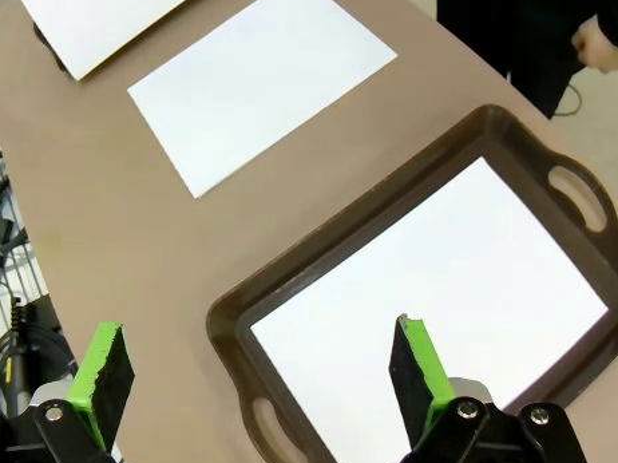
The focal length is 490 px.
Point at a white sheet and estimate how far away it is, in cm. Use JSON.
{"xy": [277, 63], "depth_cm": 60.3}
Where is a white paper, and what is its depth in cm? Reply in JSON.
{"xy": [467, 264], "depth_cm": 43.8}
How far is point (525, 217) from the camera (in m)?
0.438
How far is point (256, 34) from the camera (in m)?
0.632
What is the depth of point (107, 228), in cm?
57.5
